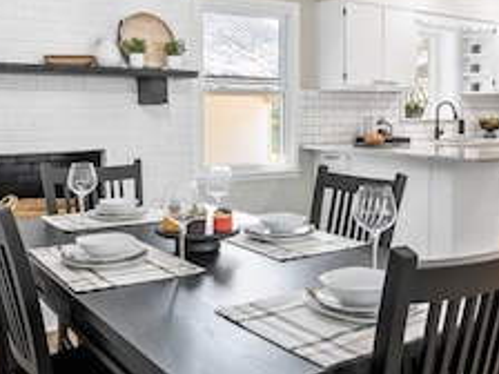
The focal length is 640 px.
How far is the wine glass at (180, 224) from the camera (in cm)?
216.7
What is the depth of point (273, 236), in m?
2.188
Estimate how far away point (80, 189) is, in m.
2.457
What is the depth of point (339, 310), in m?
1.425
